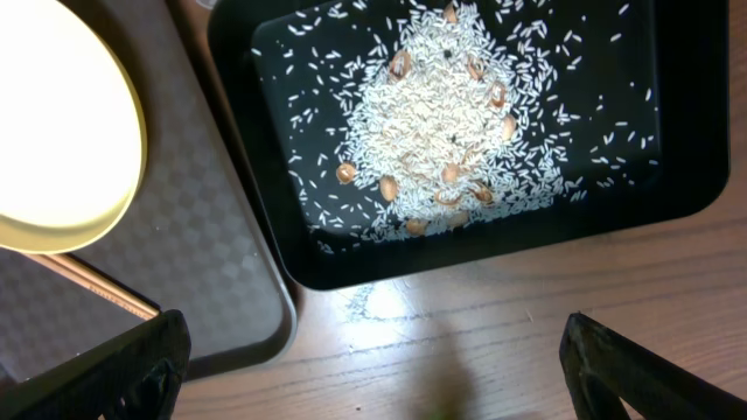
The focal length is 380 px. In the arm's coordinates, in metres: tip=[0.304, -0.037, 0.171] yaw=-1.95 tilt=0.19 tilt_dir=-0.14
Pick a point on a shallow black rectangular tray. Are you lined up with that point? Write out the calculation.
Shallow black rectangular tray: at (689, 36)
Going straight down, the gripper lands at: (382, 196)
Offset right in the image ≈ 0.174 m
Offset up in the image ≈ 0.100 m
Image right, in the arm's axes = (cos(yaw), sin(yaw)) = (cos(-1.95), sin(-1.95)) = (-0.370, -0.929)
Image up, in the arm's axes = (-sin(yaw), cos(yaw)) = (0.929, -0.370)
Move = offset right × image right + offset up × image up = 0.174 × (-0.370, -0.929) + 0.100 × (0.929, -0.370) = (0.029, -0.199) m
Goal = tip + move = (0.304, -0.037) + (0.029, -0.199) = (0.333, -0.236) m
Length of the move = √(0.029² + (-0.199)²) = 0.201 m
Lined up (within 0.02 m)? 0.201 ≥ 0.02, so no
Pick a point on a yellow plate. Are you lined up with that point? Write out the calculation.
Yellow plate: at (74, 147)
Going straight down, the gripper lands at: (382, 196)
Offset right in the image ≈ -0.226 m
Offset up in the image ≈ 0.033 m
Image right, in the arm's axes = (cos(yaw), sin(yaw)) = (cos(-1.95), sin(-1.95)) = (-0.370, -0.929)
Image up, in the arm's axes = (-sin(yaw), cos(yaw)) = (0.929, -0.370)
Move = offset right × image right + offset up × image up = -0.226 × (-0.370, -0.929) + 0.033 × (0.929, -0.370) = (0.114, 0.198) m
Goal = tip + move = (0.304, -0.037) + (0.114, 0.198) = (0.418, 0.161) m
Length of the move = √(0.114² + 0.198²) = 0.228 m
Lined up (within 0.02 m)? 0.228 ≥ 0.02, so no
